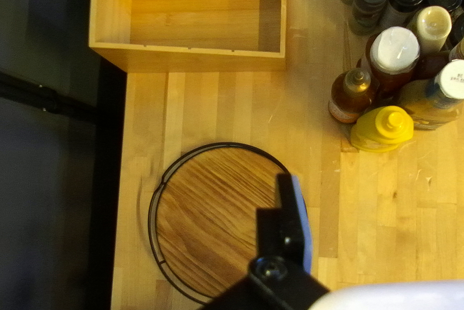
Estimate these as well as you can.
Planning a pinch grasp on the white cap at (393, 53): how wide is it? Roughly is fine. Somewhere near 2 in.
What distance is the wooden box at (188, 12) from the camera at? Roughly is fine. Its depth is about 28 in.
